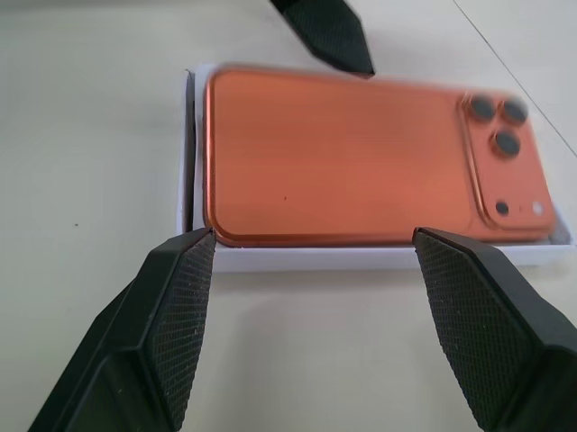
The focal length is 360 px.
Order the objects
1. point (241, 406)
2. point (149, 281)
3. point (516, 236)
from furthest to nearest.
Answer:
1. point (516, 236)
2. point (241, 406)
3. point (149, 281)

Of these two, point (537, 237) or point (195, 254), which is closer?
point (195, 254)

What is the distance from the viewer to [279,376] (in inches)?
4.58

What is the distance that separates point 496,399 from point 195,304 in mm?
62

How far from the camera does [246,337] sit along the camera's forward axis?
0.390 ft

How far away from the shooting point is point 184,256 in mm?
75

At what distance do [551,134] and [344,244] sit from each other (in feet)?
0.664

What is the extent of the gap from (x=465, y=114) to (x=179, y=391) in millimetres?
180

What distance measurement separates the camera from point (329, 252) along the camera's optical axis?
133 mm

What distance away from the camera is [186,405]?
7.1cm

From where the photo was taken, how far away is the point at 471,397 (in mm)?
70

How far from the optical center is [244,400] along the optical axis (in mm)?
106

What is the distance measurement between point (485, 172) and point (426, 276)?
10.2cm

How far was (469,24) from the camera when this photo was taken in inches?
11.64

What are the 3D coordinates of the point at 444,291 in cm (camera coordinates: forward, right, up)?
(8.3, 3.8, -1.8)

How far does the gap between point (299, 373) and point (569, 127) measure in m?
0.262

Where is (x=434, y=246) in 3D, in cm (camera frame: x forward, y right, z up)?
(9.0, 3.8, -0.8)

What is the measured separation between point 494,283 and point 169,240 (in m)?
0.068

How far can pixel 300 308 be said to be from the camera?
131 mm

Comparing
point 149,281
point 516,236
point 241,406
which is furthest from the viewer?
point 516,236

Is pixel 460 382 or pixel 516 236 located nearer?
pixel 460 382

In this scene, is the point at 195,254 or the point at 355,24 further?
the point at 355,24

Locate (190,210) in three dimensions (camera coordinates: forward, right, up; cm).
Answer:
(14.1, -3.7, 0.2)
